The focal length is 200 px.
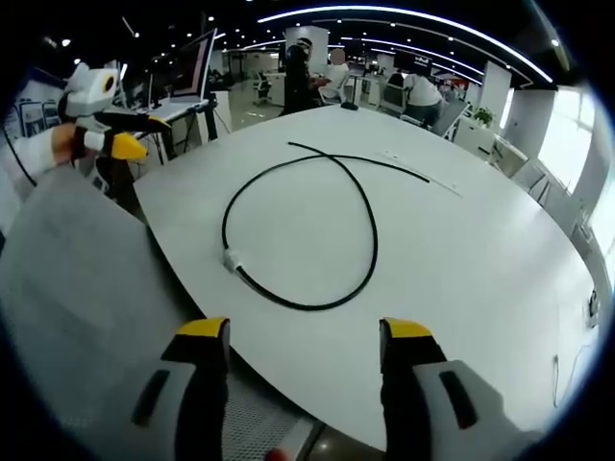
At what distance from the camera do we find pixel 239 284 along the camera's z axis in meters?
0.25

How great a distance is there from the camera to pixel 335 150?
530 millimetres

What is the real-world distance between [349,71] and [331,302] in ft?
9.93

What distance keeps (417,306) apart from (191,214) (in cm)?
40.4

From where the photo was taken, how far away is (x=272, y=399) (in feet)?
0.50

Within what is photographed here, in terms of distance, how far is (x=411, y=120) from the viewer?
1.27m

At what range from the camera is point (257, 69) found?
3937 millimetres

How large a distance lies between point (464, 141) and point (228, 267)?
3.00m

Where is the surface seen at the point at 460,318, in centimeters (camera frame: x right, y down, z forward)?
(22.4, 12.8, 21.2)

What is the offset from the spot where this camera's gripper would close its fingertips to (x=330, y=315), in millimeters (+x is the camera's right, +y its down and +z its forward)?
(23, 39, 101)

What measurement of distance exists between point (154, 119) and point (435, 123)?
158.5 cm

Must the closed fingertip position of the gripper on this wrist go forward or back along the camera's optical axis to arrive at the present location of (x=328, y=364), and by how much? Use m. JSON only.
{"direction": "forward", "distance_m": 0.060}

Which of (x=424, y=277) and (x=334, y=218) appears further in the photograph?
(x=334, y=218)

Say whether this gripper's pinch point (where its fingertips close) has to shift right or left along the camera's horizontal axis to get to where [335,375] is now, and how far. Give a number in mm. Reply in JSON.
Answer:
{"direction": "right", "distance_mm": 26}

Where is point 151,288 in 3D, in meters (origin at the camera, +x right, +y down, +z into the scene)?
(-0.225, 0.083, 0.218)

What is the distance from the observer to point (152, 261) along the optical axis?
26.2 centimetres

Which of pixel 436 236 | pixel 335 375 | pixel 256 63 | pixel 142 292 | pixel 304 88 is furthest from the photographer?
pixel 256 63

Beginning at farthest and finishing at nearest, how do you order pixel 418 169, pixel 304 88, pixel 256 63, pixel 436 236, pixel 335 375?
pixel 256 63
pixel 304 88
pixel 418 169
pixel 436 236
pixel 335 375

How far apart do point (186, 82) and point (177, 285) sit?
25.55 inches

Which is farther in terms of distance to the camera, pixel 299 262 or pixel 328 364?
pixel 299 262

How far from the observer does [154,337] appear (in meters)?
0.16

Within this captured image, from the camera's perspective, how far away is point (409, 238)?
1.039 feet

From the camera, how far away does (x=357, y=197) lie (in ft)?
1.27

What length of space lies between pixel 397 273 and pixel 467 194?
40.2 centimetres

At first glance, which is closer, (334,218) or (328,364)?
(328,364)

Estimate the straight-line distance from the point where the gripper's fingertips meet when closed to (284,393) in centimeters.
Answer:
11.6

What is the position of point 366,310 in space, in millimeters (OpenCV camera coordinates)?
(73, 99, 231)
